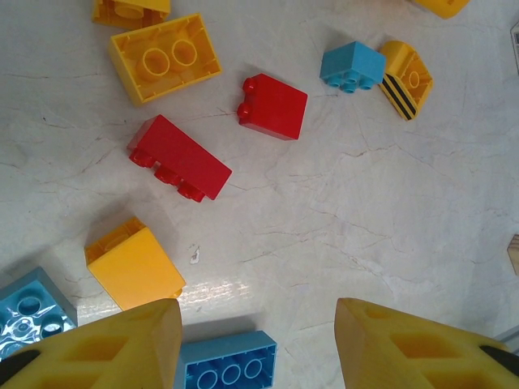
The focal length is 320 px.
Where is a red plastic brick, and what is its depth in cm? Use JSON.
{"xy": [188, 168], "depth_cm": 16.0}
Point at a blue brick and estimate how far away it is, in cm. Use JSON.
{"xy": [237, 361], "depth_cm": 20.3}
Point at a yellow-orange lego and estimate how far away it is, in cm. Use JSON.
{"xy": [128, 262], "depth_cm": 15.0}
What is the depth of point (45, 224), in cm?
15.9
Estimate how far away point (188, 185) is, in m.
0.172
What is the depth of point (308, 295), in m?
0.254
